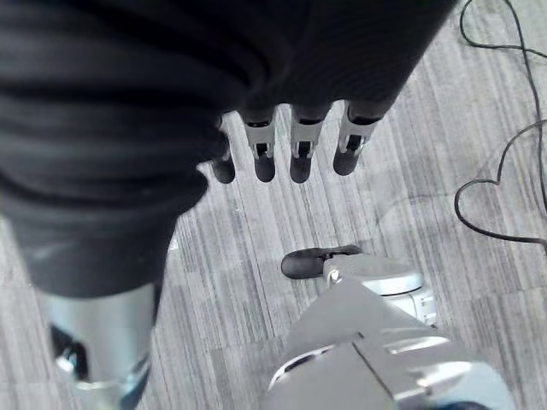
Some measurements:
<question>From the camera's point of view, is the point at column 516, row 51 more than 100 centimeters away?</question>
<answer>no</answer>
<question>From the camera's point of view, is the point at column 485, row 323 more than 40 centimeters away?</question>
<answer>yes</answer>
<question>From the camera's point of view, is the point at column 200, row 314 more than 30 centimeters away?</question>
<answer>yes</answer>
<question>From the camera's point of view, is the point at column 529, row 207 more than 40 centimeters away?</question>
<answer>yes</answer>
<question>From the camera's point of view, is the point at column 197, row 381 more than 200 centimeters away?</question>
<answer>no</answer>
<question>From the camera's point of view, is the point at column 410, row 105 more than 20 centimeters away?</question>
<answer>yes</answer>
<question>What distance separates the point at column 520, row 139 from the camera? Round it.</question>
<answer>58 centimeters</answer>
